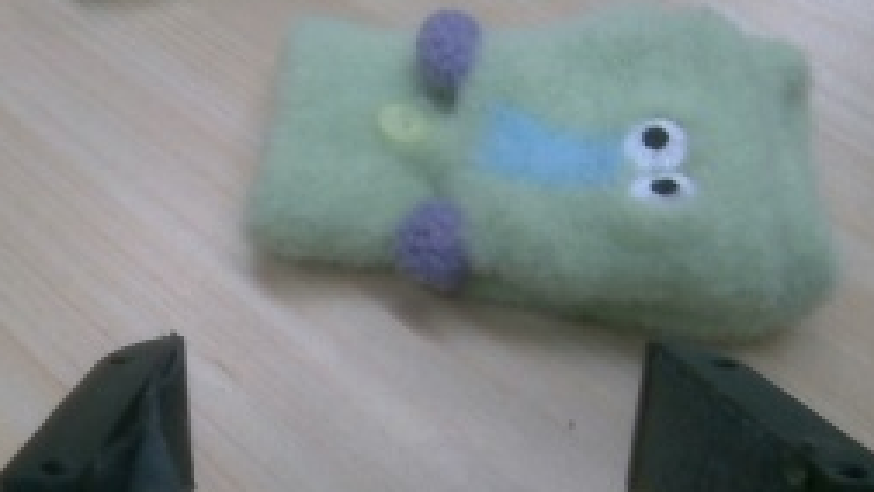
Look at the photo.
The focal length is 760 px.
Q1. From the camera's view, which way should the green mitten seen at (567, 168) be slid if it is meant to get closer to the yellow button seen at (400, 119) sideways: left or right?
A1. Left

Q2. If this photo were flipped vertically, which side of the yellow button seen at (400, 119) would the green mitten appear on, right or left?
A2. Right

